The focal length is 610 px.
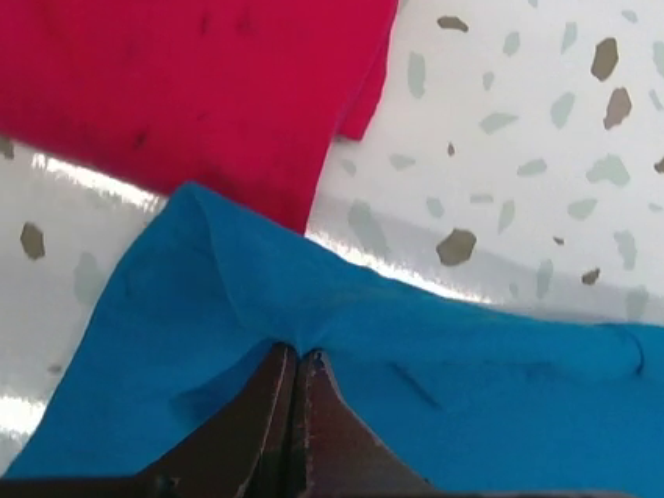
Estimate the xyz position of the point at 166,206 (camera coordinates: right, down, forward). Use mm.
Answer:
(-60, -15, 220)

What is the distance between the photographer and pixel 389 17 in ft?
0.748

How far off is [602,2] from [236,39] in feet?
0.569

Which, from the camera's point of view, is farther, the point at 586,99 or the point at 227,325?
the point at 586,99

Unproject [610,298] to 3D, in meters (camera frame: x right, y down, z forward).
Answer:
(0.127, 0.023, 0.277)

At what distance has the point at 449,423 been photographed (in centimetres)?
26.1

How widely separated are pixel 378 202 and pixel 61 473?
0.161 meters

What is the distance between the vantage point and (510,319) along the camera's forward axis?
254 mm

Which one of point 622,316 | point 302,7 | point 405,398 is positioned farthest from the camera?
point 622,316

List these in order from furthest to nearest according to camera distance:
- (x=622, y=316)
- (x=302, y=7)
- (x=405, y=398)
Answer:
(x=622, y=316) > (x=405, y=398) > (x=302, y=7)

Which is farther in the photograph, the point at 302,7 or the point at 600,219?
the point at 600,219

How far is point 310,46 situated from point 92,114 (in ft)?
0.255

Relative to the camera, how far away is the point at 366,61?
223 millimetres

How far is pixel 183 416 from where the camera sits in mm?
229

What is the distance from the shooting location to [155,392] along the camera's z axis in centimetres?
22.6

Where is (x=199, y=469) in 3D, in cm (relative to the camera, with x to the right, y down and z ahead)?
(-1.7, 2.8, 7.6)

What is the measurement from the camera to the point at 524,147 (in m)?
0.268

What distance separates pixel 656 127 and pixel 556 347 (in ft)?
0.382

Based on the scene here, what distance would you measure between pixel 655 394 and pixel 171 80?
24.8 centimetres

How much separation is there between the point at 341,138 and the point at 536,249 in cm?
10.0

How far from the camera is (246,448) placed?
85mm

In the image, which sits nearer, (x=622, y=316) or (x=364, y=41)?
(x=364, y=41)

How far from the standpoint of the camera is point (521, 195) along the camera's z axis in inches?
10.53
